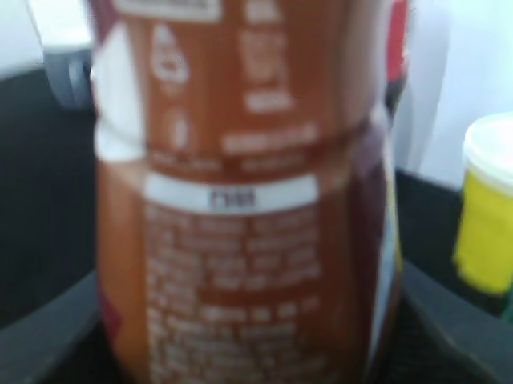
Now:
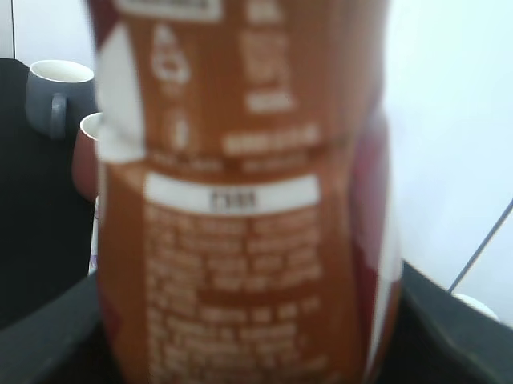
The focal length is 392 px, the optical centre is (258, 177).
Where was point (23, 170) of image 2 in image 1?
[52, 138]
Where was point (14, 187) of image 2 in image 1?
[42, 155]
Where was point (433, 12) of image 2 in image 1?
out of view
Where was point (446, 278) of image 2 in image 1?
out of view
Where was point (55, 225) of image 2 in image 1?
[85, 184]
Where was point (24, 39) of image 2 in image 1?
[46, 21]
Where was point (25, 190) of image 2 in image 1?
[53, 156]
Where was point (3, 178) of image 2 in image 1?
[31, 148]
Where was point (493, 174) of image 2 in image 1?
out of view
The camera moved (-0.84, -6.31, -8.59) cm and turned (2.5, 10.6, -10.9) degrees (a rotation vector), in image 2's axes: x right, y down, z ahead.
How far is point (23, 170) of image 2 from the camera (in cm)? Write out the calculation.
In image 1: (52, 138)
Lens distortion: small
Without the rotation = (52, 138) rotated by (-2.5, -10.6, 10.9) degrees = (-38, 101)
Shift in y = 101 − 170 = -69 px
Pixels from centre = 101 − 177 = -76 px
Depth = (focal length × move down − pixels from centre × move ahead) ÷ shift = (392 × (-6.31) − (-76) × (-8.59)) ÷ (-69) = (-2473.52 − 652.84) ÷ (-69) = -3126.36 ÷ (-69) = 45.3 cm
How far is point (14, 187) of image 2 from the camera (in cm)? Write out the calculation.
In image 1: (42, 155)
Lens distortion: small
Without the rotation = (42, 155) rotated by (-2.5, -10.6, 10.9) degrees = (-55, 117)
Shift in y = 117 − 187 = -70 px
Pixels from centre = 117 − 177 = -60 px
Depth = (focal length × move down − pixels from centre × move ahead) ÷ shift = (392 × (-6.31) − (-60) × (-8.59)) ÷ (-70) = (-2473.52 − 515.4) ÷ (-70) = -2988.92 ÷ (-70) = 42.7 cm
